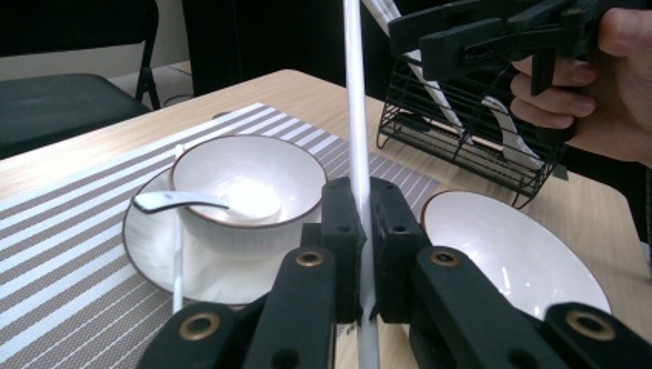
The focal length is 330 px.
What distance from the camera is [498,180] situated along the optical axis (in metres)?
0.42

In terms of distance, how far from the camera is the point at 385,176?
0.41 meters

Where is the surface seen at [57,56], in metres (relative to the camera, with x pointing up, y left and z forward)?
(0.492, 1.028, 1.265)

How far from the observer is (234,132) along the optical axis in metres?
0.44

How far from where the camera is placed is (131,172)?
34.5cm

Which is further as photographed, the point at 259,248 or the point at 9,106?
the point at 9,106

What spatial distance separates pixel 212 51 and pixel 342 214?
4.861ft

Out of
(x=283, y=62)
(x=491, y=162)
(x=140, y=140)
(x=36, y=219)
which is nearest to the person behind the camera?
(x=36, y=219)

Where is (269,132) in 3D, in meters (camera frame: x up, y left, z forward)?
(0.070, 0.077, 0.455)

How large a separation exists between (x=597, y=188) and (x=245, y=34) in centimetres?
136.4

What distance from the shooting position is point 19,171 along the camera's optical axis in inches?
12.64

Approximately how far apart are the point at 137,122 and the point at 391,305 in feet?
1.46

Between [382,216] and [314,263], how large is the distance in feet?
0.08

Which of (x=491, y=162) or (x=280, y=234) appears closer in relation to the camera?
(x=280, y=234)

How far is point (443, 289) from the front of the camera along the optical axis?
0.06 meters

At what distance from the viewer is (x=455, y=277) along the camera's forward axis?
6.6 cm

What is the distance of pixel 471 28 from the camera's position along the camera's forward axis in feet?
0.53
